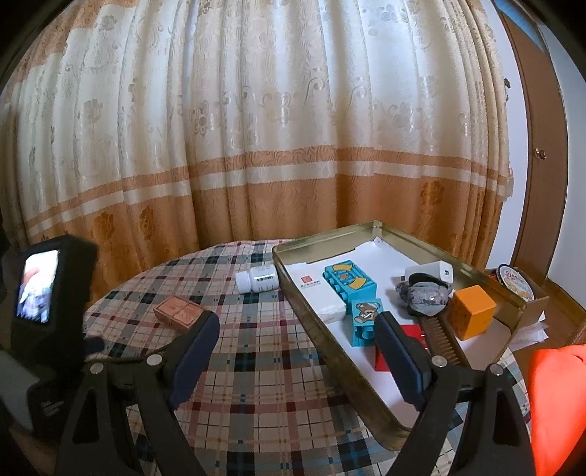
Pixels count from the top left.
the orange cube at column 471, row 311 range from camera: 15.8 cm
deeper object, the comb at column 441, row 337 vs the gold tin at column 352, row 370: the comb
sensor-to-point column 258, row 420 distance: 14.2 cm
